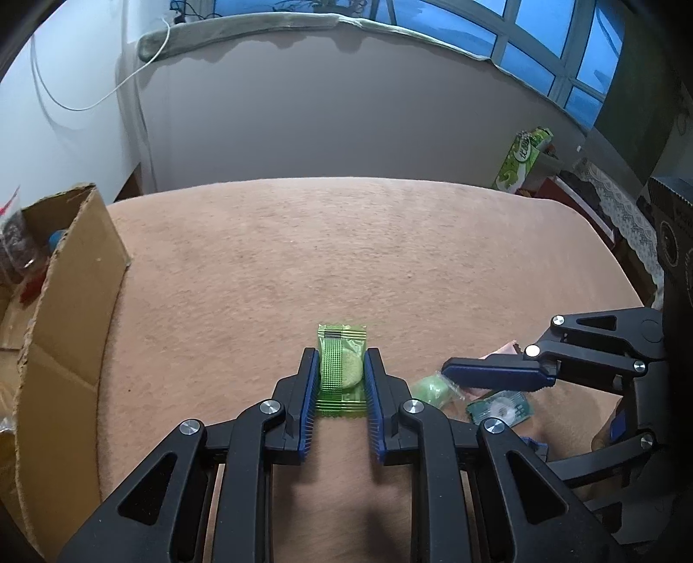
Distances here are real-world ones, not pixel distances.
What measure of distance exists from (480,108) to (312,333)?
2.604 feet

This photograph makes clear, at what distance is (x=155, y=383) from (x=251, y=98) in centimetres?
58.2

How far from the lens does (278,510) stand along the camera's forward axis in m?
0.081

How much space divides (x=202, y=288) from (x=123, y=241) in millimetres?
93

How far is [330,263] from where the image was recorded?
0.542 feet

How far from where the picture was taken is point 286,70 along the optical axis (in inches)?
16.36

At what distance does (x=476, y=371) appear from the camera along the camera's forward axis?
113 millimetres

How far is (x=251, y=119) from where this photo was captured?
488mm

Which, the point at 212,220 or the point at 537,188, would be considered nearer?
the point at 212,220

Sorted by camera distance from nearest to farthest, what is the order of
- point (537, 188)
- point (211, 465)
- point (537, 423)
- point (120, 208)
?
point (211, 465)
point (537, 423)
point (120, 208)
point (537, 188)

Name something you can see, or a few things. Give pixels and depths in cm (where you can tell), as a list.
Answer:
- cardboard box [65,303]
- green snack packet [341,364]: 12.0 cm
- tan table [303,260]: 16.3 cm

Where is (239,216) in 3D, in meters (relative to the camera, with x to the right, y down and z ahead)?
(-0.074, -0.052, 0.179)

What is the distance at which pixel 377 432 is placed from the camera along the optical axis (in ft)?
0.244

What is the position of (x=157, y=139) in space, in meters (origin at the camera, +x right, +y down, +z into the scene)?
(-0.430, -0.347, 0.444)

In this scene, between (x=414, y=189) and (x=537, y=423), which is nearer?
(x=537, y=423)

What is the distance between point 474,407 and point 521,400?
3.5cm

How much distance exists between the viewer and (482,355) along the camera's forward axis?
141 millimetres

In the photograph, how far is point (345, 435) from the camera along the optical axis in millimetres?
106
